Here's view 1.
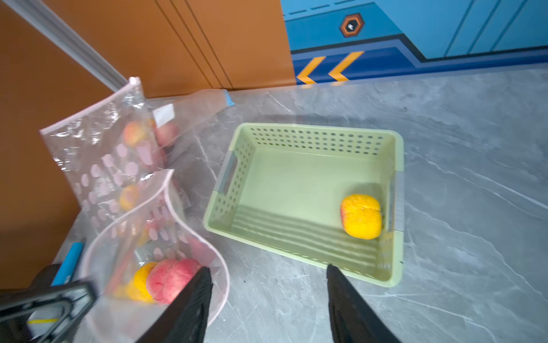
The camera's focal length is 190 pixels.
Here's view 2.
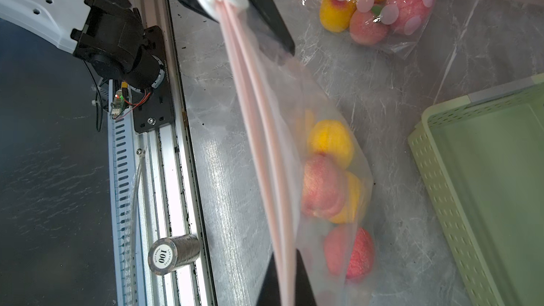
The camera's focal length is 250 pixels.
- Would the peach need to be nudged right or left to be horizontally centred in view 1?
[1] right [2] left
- 2
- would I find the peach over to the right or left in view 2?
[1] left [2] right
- 2
